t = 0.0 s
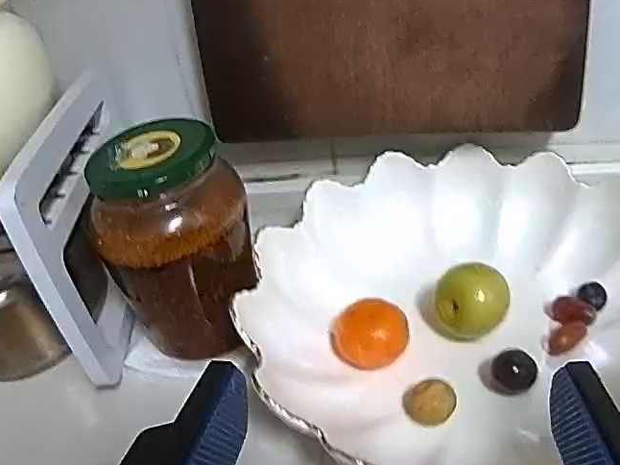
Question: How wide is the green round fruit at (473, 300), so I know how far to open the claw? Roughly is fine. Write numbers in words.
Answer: forty-eight millimetres

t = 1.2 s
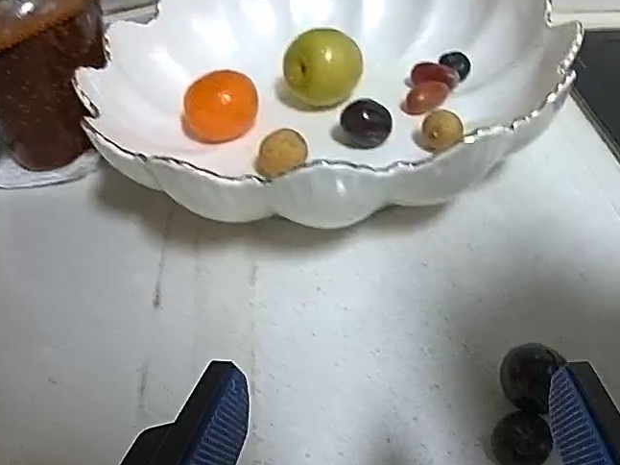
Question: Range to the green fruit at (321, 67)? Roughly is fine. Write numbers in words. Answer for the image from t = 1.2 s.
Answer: three hundred thirty-six millimetres

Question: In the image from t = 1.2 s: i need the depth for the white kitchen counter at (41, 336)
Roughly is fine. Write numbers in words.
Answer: two hundred forty-seven millimetres

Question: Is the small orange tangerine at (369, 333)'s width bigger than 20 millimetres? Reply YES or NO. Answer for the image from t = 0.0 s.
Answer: YES

